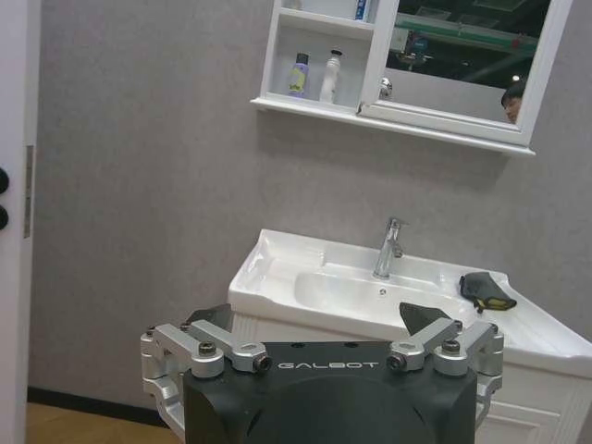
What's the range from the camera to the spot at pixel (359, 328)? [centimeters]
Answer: roughly 73.5 centimetres
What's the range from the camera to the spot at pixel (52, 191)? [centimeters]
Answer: roughly 120.1 centimetres
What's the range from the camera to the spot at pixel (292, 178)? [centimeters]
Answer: roughly 115.0 centimetres
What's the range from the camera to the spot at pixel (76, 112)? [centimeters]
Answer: roughly 114.4 centimetres
